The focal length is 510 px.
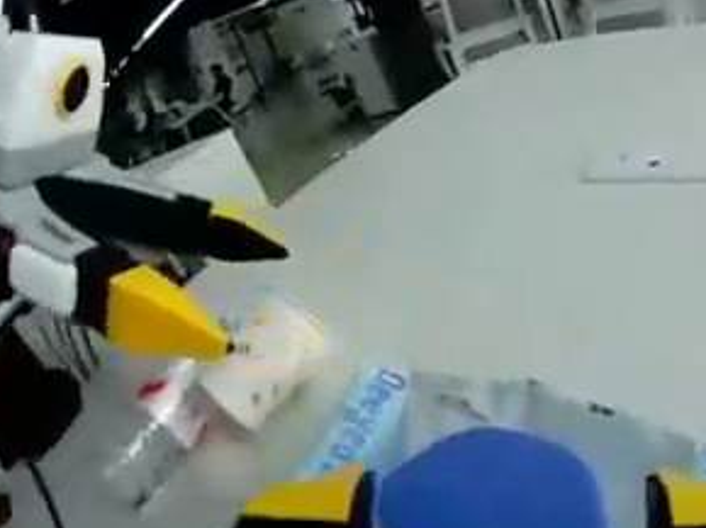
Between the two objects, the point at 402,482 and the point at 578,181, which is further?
the point at 578,181

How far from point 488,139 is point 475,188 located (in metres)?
0.131

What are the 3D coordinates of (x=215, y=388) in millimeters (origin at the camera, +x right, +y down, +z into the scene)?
(-90, 76, 308)

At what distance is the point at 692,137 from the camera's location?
1.220 ft

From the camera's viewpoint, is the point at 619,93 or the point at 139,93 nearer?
the point at 619,93

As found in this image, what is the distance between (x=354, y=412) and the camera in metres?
0.264

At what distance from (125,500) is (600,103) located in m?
0.629

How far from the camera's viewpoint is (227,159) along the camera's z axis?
6.767 feet

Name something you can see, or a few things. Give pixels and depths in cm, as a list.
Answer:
- pale wrapper (264, 358): 31.2 cm
- small bottle (152, 444): 32.1 cm

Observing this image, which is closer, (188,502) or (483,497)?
(483,497)

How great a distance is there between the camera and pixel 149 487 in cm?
32.3

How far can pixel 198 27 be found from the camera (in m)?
5.262

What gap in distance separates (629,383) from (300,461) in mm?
192

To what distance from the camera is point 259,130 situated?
519.1cm

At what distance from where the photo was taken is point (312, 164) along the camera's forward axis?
13.042ft

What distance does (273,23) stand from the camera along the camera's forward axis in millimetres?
5369

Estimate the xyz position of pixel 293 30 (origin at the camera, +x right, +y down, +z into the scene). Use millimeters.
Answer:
(-813, -2619, 5422)
